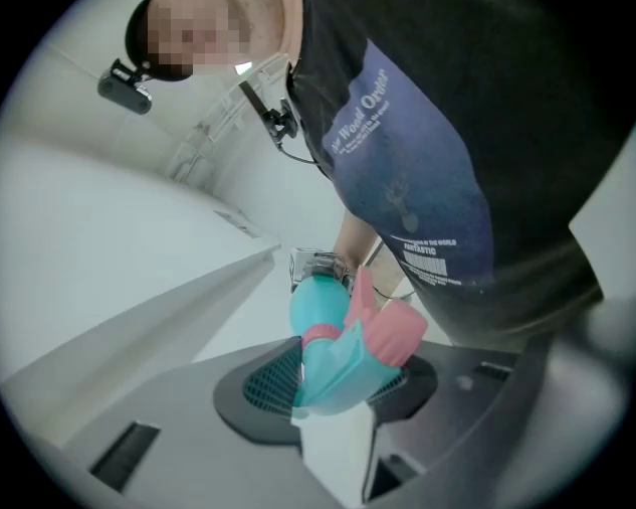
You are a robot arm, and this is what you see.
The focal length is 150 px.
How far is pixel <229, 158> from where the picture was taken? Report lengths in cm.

211.8 cm.

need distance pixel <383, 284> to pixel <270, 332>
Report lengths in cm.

169.5 cm.

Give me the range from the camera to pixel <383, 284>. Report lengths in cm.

196.1 cm.

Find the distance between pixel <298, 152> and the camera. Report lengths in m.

2.259 m.

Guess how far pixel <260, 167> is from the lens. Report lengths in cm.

221.2 cm.

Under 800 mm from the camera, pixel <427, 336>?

Yep.

